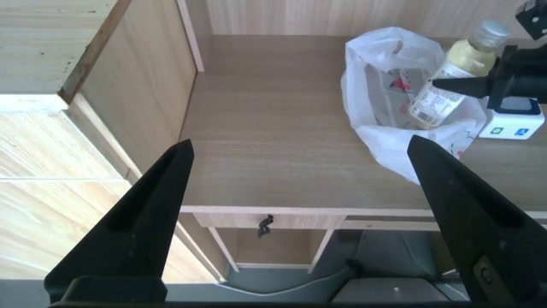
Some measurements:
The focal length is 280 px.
Order the small white scanner box at (511, 128) and the bottle at (450, 74) by distance to the camera: which is closest? the bottle
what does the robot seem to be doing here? it seems to be moving a bottle into or out of a white plastic bag.
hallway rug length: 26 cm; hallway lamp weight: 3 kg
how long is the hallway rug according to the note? the hallway rug is 26 cm long.
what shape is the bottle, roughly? roughly cylindrical
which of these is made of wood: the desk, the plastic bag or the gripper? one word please desk
camera to the spot at (380, 128) distance pls
Answer in cm. 44 cm
